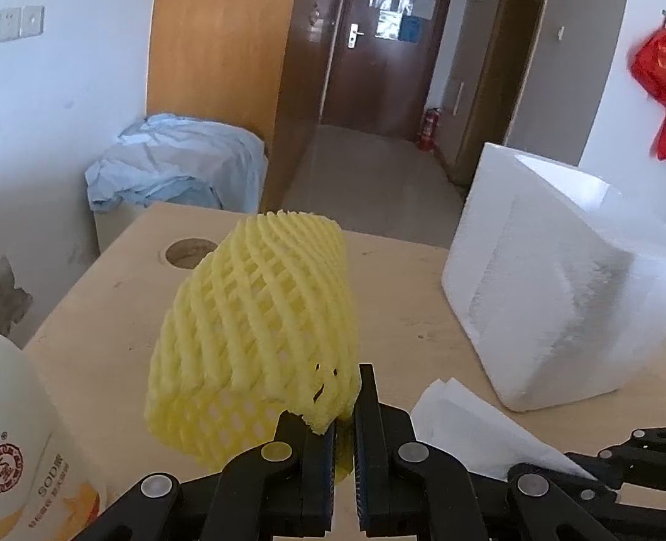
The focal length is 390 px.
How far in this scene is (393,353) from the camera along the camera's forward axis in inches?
12.22

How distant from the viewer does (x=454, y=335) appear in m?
0.341

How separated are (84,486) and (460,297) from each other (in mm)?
336

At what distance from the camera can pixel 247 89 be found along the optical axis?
1381 millimetres

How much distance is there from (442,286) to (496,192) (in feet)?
0.427

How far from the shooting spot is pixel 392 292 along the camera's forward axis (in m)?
0.379

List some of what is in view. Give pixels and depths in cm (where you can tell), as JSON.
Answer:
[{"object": "wooden table", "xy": [403, 289], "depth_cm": 38.7}, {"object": "white foam box", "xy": [566, 289], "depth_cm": 21.8}, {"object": "yellow foam net sleeve", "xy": [255, 335]}]

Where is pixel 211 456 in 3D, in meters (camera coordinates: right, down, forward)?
(-0.041, 0.062, 0.114)

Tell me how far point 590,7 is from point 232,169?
1.739m

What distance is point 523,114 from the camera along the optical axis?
1.849m

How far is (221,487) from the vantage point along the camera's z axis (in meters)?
0.068

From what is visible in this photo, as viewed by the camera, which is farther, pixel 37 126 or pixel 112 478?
pixel 37 126

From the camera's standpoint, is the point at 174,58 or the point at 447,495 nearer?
the point at 447,495

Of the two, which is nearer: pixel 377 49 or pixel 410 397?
pixel 410 397

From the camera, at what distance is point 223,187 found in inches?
47.46

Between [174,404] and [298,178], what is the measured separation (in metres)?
2.465

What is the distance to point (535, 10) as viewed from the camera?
2.013m

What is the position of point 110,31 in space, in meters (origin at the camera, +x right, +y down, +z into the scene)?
(-0.764, -0.819, 0.971)
